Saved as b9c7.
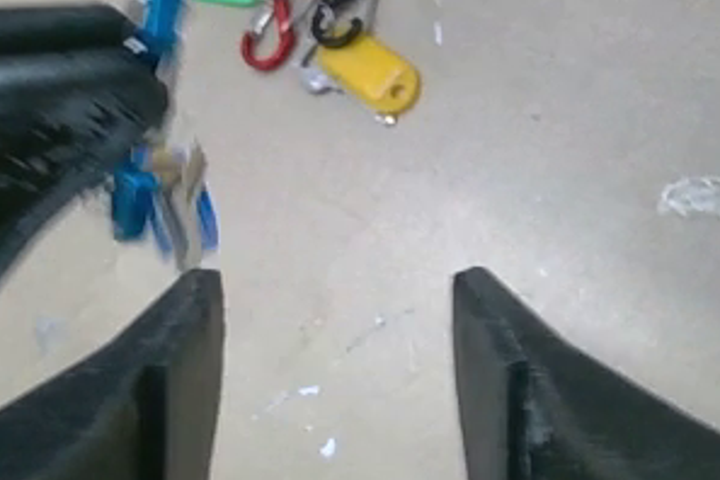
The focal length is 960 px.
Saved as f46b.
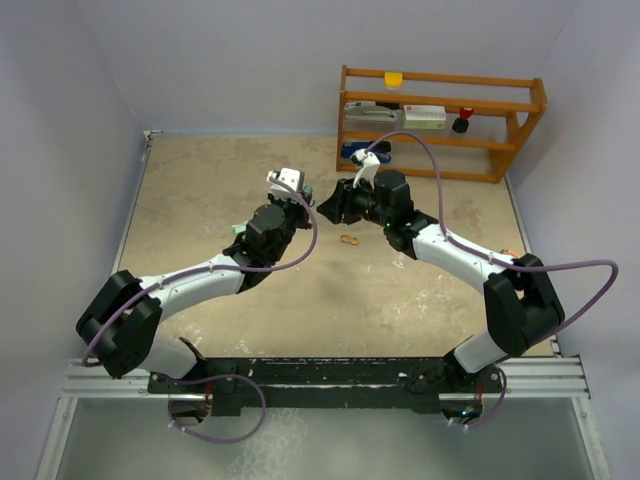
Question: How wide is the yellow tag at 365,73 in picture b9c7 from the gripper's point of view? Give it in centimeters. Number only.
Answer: 2.2

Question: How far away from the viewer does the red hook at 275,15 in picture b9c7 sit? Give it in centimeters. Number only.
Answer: 39.6

